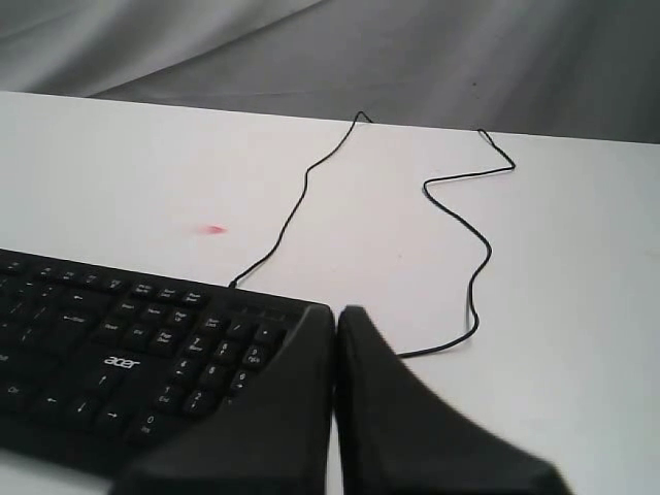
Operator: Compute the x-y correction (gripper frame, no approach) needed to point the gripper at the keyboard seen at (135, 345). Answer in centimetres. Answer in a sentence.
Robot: To line the gripper up with the keyboard seen at (135, 345) in its own frame, it should move 12.1 centimetres to the left and 10.9 centimetres down.
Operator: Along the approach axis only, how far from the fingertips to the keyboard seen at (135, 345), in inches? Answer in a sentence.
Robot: The axial distance from the jaws to the keyboard seen at (135, 345) is 6.9 inches.
